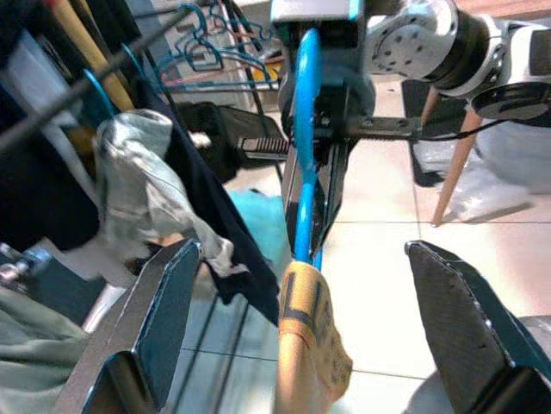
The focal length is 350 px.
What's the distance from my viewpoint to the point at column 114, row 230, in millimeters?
577 mm.
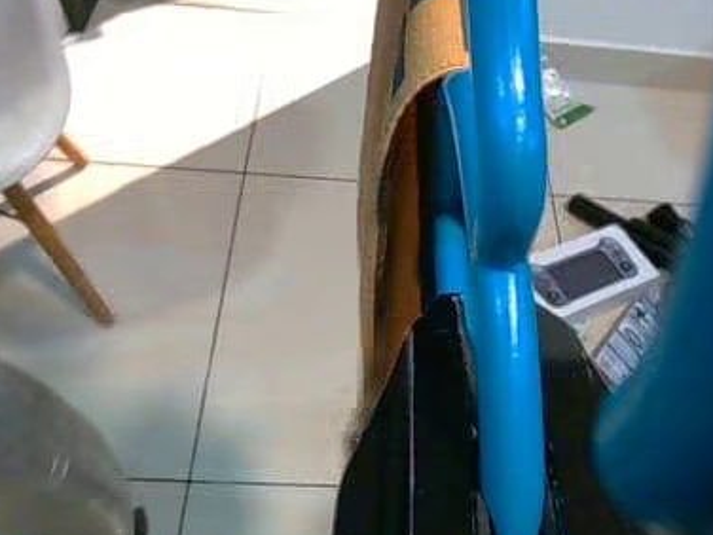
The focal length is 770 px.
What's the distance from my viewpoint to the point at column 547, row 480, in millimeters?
71 mm.
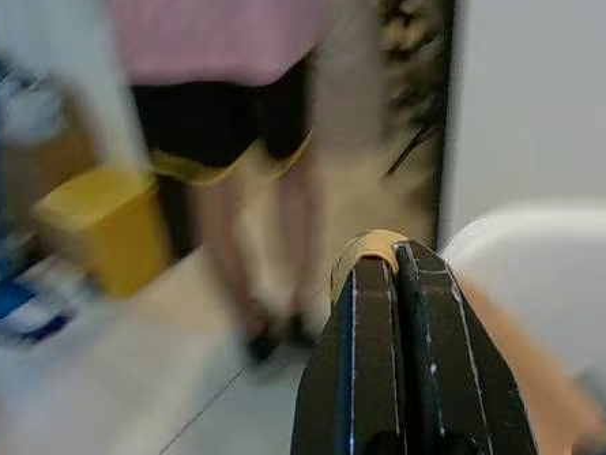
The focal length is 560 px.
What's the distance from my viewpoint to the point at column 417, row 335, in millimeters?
79 mm.
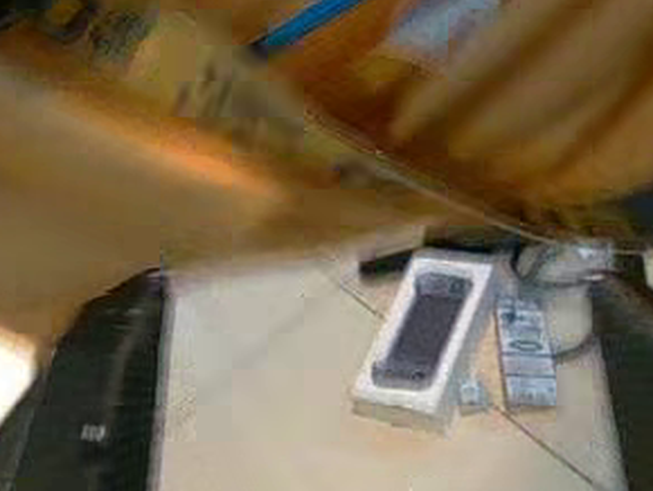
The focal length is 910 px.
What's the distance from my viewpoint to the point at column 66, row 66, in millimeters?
220 mm.
